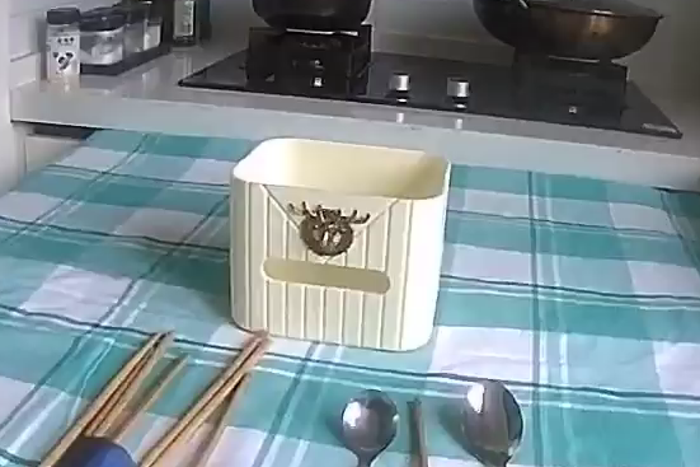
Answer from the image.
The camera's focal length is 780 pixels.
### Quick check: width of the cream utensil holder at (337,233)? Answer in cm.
15.9 centimeters

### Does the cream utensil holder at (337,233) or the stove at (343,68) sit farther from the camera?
the stove

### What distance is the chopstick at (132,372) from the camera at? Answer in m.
0.520 meters

